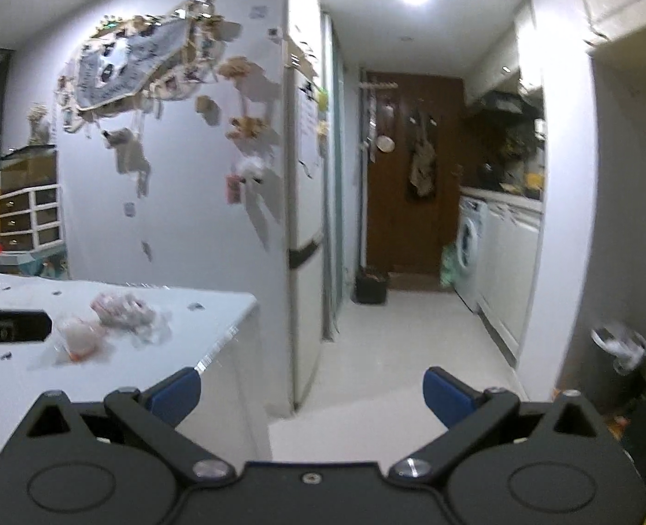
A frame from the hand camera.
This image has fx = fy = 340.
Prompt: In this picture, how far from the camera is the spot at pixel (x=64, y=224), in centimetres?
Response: Roughly 133.1 cm.

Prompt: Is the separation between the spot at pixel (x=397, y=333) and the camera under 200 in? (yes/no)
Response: Yes.

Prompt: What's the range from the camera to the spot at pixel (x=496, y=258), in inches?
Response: It's roughly 78.7 in from the lens.

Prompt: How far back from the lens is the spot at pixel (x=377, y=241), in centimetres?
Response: The spot at pixel (x=377, y=241) sits about 320.8 cm away.

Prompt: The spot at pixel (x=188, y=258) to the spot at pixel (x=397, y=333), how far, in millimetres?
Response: They're about 1412 mm apart.

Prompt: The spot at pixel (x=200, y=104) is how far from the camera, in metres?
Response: That's 1.101 m.

